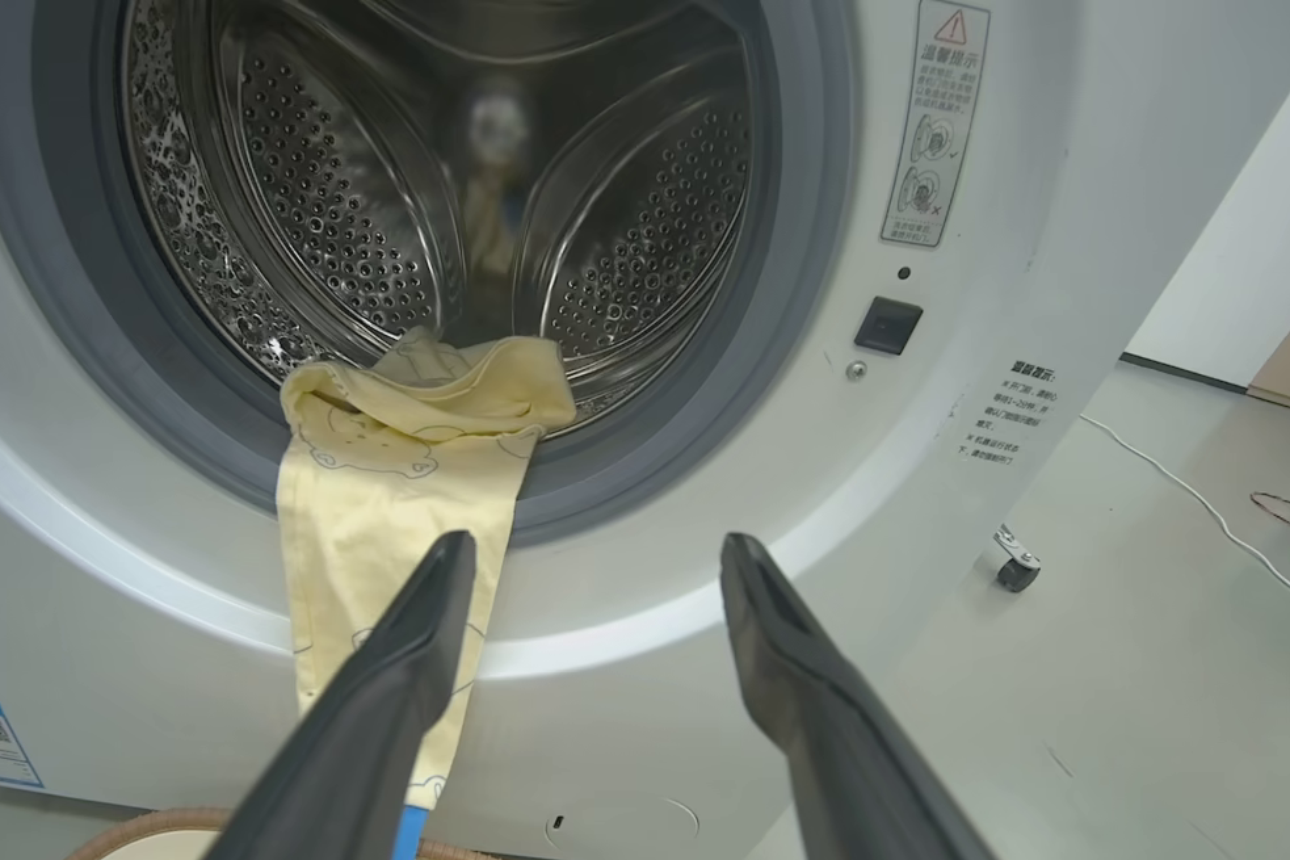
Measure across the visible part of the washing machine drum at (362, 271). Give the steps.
Physical span ~ 32.0 cm
Edge pixels: (25, 271), (822, 271)
Span in the image = 822 - 25 = 797 px
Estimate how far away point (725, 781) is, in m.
0.43
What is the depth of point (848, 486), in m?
0.31
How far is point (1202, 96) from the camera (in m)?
0.21
